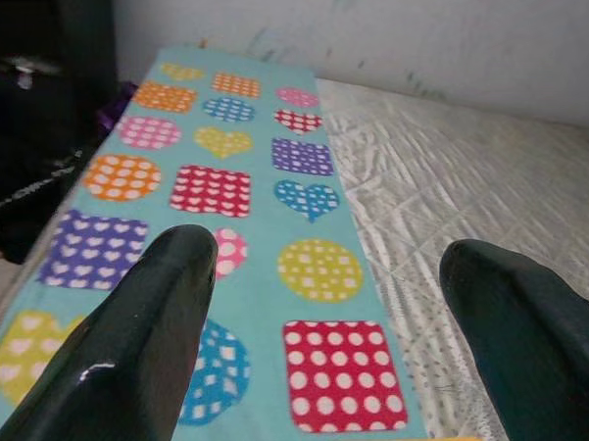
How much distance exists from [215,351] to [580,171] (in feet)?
4.041

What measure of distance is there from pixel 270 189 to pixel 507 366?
2.286 ft

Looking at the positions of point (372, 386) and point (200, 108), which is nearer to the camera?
point (372, 386)

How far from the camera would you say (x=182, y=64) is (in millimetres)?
1147

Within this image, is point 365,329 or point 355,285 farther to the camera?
point 355,285

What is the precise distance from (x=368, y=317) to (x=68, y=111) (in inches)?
36.66

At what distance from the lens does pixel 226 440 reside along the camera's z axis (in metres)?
0.384

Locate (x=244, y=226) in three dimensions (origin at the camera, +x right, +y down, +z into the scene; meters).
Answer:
(-0.083, 0.011, 0.658)

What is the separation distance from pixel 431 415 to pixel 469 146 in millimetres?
899

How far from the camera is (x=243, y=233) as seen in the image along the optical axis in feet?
2.112

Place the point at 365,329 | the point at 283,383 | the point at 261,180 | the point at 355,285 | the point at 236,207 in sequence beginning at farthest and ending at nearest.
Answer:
the point at 261,180 > the point at 236,207 > the point at 355,285 > the point at 365,329 > the point at 283,383

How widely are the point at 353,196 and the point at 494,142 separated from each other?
2.245 feet

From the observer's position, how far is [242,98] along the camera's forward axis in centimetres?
105.8

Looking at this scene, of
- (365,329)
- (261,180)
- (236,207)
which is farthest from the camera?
(261,180)

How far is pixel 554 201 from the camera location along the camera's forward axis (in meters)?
0.967

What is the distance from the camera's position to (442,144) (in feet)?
3.646

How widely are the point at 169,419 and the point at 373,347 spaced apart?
47.3 centimetres

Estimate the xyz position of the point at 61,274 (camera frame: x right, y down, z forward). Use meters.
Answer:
(-0.295, 0.069, 0.508)

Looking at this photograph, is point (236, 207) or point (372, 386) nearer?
point (372, 386)

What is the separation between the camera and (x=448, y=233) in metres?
0.755

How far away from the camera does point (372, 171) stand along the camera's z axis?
0.903 m

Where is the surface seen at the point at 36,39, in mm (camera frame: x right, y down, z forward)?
(-582, -409, 915)

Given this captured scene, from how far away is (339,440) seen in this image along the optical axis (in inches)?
16.05
